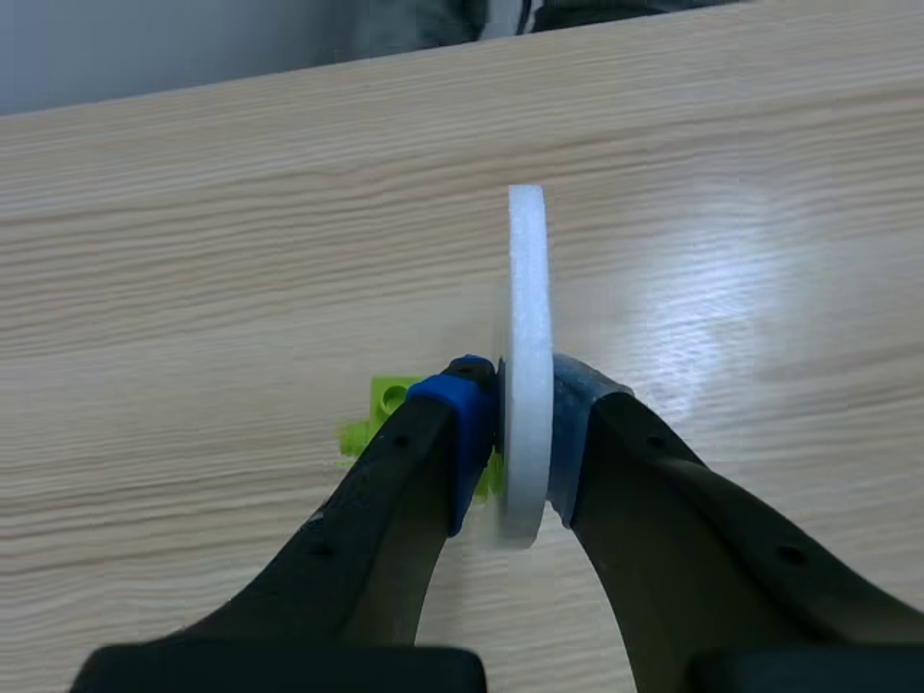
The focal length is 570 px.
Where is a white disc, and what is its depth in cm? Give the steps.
Location: (529, 275)
Edges: (523, 548), (532, 185)
Span in the image = sqrt((532 - 523)^2 + (548 - 185)^2) = 363 px
Physical span ≈ 8.2 cm
Depth = focal length * physical span / span in the image = 570 * 8.2 / 363 = 12.9 cm
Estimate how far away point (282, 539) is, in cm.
19.7
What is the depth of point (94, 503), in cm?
20.9
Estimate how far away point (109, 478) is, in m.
0.213
